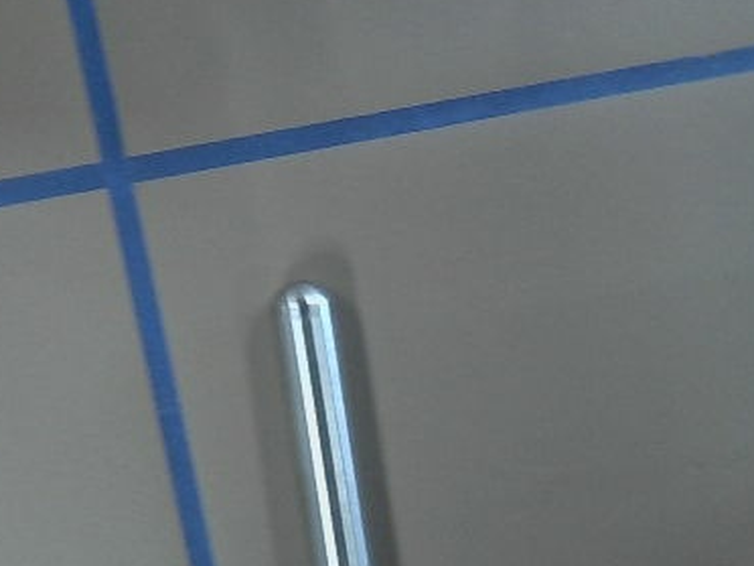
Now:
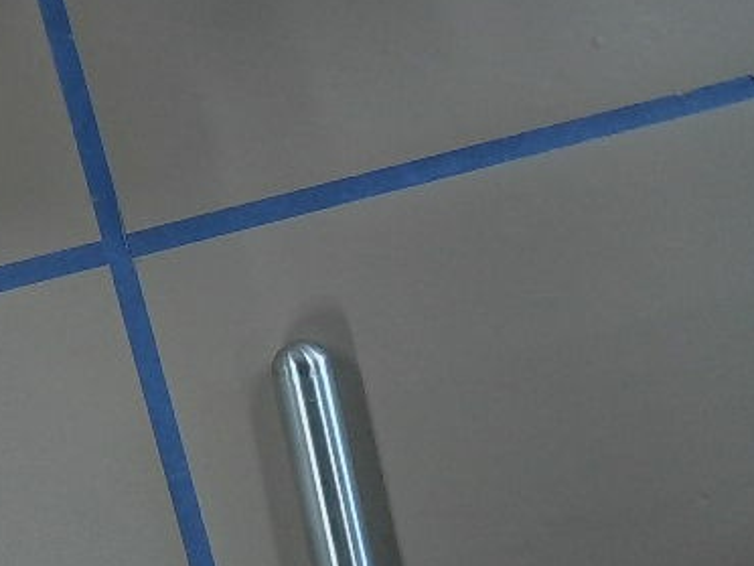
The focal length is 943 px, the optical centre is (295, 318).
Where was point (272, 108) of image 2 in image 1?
[288, 34]
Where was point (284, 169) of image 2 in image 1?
[297, 100]
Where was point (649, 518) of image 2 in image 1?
[640, 481]
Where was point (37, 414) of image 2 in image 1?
[25, 339]
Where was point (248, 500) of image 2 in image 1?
[237, 439]
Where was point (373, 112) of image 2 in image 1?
[393, 46]
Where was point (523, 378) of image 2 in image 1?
[526, 333]
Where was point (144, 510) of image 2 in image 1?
[131, 443]
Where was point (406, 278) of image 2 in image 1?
[414, 223]
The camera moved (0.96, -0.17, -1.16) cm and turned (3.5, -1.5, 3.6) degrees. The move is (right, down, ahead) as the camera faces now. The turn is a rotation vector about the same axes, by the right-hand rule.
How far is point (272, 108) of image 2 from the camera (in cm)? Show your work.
Same point in image 1: (288, 34)
Lens distortion: small
Without the rotation = (288, 34) rotated by (-3.5, 1.5, -3.6) degrees = (297, 96)
Disparity in x = 297 - 272 = 25 px
Pixels from centre = 297 - 295 = 2 px
Depth = (focal length × move right - pixels from centre × move ahead) / disparity = (943 × 0.96 - 2 × (-1.16)) / 25 = (905.28 - (-2.32)) / 25 = 907.6 / 25 = 36.3 cm
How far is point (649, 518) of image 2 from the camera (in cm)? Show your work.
Same point in image 1: (640, 481)
Lens distortion: small
Without the rotation = (640, 481) rotated by (-3.5, 1.5, -3.6) degrees = (684, 520)
Disparity in x = 684 - 649 = 35 px
Pixels from centre = 684 - 295 = 389 px
Depth = (focal length × move right - pixels from centre × move ahead) / disparity = (943 × 0.96 - 389 × (-1.16)) / 35 = (905.28 - (-451.24)) / 35 = 1356.52 / 35 = 38.8 cm
